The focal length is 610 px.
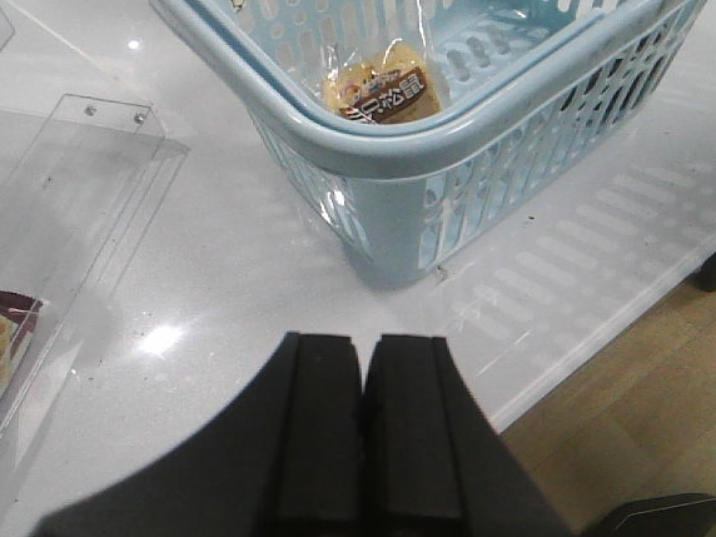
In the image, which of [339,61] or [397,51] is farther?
[339,61]

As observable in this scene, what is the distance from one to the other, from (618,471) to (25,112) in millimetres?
1054

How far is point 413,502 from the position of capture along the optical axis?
73mm

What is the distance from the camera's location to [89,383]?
40.4 cm

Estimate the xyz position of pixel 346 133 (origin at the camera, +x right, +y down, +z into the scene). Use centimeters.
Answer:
(-0.5, -5.4, 24.1)

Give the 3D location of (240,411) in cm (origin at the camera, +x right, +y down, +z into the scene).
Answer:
(-1.6, 2.0, 8.7)

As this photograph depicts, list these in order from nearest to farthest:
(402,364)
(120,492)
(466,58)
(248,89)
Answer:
(120,492)
(402,364)
(248,89)
(466,58)

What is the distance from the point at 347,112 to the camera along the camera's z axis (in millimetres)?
389

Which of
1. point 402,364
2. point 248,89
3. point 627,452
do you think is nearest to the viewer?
point 402,364

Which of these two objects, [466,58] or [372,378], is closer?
[372,378]

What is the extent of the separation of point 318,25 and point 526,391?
28.4 cm

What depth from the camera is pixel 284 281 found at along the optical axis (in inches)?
16.75

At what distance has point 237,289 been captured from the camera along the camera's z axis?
42.6cm

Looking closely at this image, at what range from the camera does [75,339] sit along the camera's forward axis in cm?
42.1

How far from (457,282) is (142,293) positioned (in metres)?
0.218

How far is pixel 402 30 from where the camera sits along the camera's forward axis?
484 mm

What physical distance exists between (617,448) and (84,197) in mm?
1000

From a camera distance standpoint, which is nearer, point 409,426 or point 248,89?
point 409,426

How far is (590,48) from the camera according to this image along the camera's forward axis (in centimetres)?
25.2

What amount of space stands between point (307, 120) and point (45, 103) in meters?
0.391

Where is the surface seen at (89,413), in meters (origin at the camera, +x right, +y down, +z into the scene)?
(-0.168, 0.091, 0.395)

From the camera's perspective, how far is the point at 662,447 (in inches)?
43.51

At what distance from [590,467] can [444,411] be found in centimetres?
113.7
